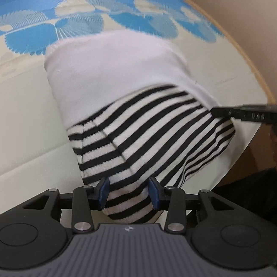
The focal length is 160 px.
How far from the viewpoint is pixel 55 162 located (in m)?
0.19

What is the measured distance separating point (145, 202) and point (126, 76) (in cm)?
14.6

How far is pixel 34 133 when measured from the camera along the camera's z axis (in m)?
0.18

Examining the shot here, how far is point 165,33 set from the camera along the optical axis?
0.40 m

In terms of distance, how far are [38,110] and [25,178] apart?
0.10 meters

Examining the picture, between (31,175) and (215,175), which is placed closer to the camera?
(31,175)

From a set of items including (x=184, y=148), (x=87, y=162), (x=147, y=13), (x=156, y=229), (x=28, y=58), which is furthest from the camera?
(x=147, y=13)

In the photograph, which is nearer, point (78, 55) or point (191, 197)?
point (191, 197)

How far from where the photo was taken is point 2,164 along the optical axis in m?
0.15

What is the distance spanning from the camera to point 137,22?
0.38 metres

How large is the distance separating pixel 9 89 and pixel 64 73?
12.9cm

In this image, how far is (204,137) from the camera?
0.678 ft

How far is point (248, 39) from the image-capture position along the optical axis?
0.67 meters

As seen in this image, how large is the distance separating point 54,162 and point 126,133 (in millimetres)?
106

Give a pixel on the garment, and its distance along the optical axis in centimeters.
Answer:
(148, 136), 16.7 centimeters

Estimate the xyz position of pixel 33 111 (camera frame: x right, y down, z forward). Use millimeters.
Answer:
(-152, -40, 192)

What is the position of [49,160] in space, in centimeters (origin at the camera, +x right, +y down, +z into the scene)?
(-11.7, 2.8, 18.3)

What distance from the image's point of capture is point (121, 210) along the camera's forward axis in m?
0.15
